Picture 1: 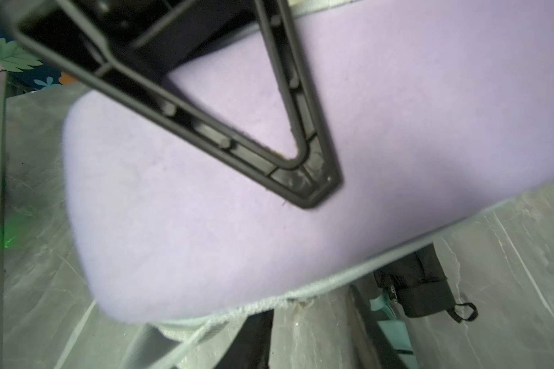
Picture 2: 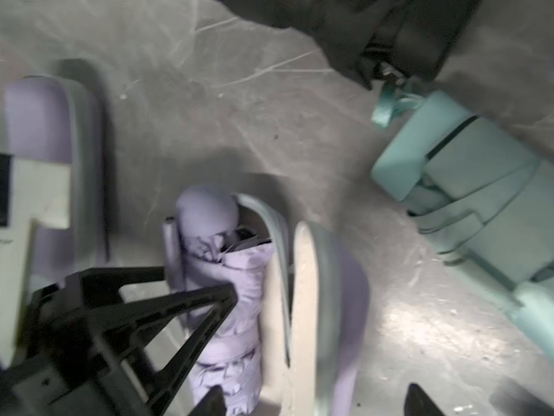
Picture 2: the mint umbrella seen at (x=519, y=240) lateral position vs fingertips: Right by 94 millimeters
